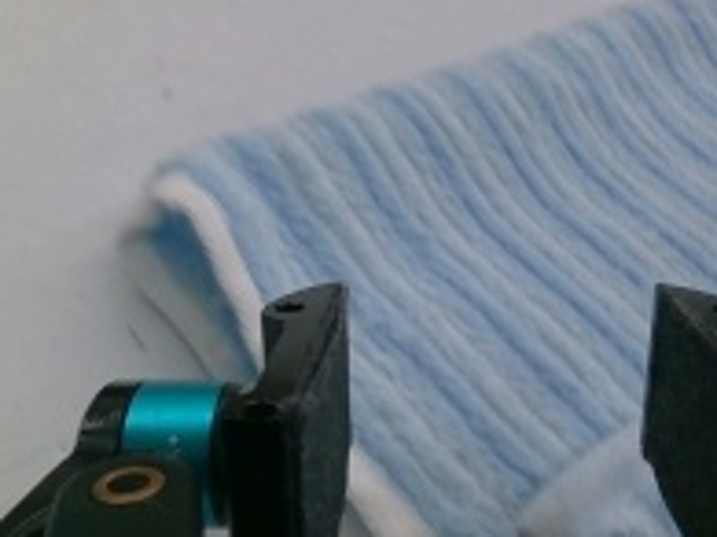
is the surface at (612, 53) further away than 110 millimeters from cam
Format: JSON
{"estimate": true}

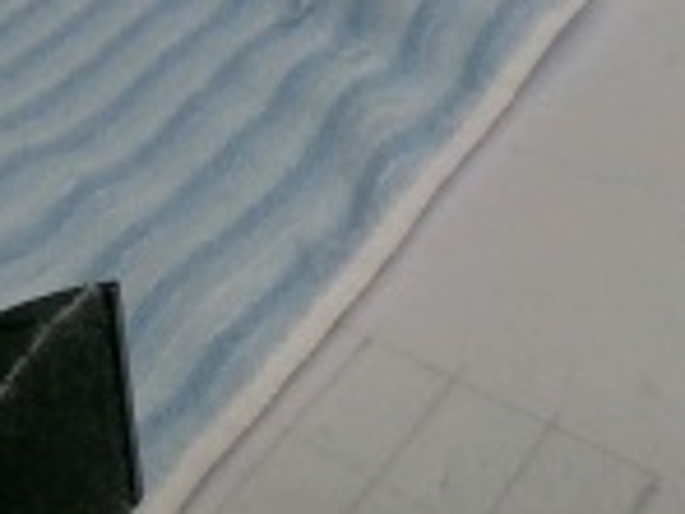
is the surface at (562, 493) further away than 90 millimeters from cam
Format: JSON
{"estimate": true}

